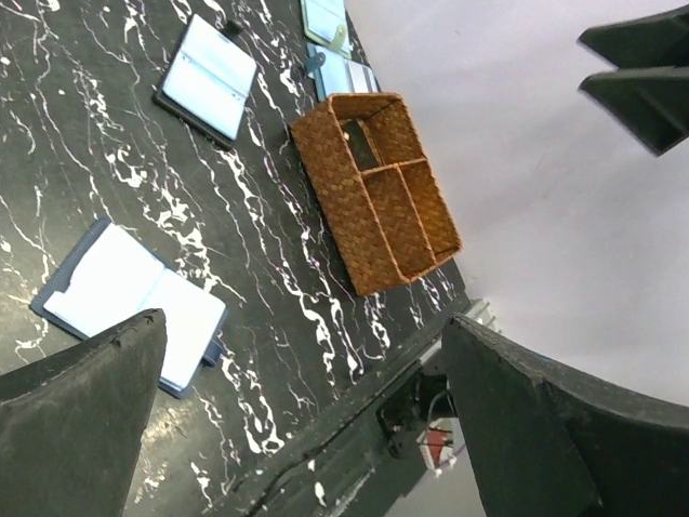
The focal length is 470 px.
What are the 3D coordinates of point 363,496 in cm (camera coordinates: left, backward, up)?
(-2.3, -55.7, -28.5)

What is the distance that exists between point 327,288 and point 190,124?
259 millimetres

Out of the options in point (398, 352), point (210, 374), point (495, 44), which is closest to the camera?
point (210, 374)

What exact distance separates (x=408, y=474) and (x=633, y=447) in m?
0.618

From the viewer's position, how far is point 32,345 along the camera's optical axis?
35.0 centimetres

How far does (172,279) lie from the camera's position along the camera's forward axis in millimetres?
442

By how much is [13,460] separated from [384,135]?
73.4 cm

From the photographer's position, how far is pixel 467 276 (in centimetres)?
90.0

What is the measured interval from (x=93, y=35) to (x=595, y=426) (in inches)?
21.71

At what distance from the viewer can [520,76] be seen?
0.747 m

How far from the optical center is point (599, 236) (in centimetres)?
75.5

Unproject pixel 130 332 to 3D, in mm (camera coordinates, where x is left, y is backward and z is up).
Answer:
(55, -116, -19)

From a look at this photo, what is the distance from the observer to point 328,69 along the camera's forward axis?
728mm

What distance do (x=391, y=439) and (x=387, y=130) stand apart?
0.461 meters

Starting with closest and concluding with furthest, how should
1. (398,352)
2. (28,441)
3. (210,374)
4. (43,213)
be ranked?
(28,441) < (43,213) < (210,374) < (398,352)

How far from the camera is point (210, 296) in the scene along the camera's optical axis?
1.509ft

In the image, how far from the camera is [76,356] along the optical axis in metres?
0.096

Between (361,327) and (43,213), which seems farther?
(361,327)

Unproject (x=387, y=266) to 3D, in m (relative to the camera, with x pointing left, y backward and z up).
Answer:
(-0.054, -0.602, -0.010)

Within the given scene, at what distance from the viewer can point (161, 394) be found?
1.363 feet

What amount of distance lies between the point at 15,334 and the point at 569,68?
2.523 ft

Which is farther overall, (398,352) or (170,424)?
(398,352)

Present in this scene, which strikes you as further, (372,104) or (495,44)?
(495,44)
